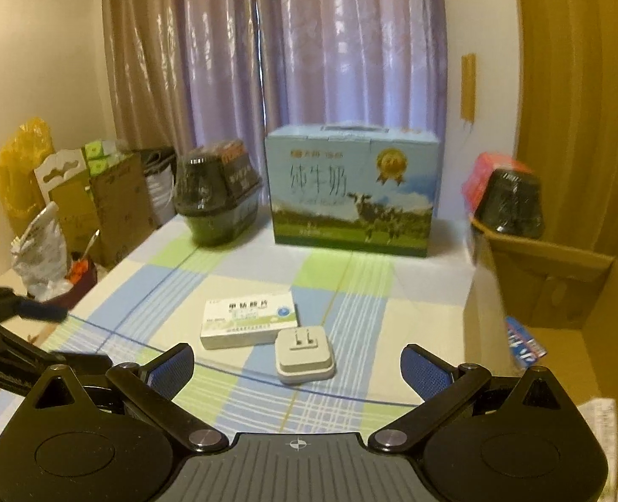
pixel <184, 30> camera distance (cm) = 126.5
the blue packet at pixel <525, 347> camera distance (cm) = 30.1
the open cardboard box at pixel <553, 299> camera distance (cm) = 33.5
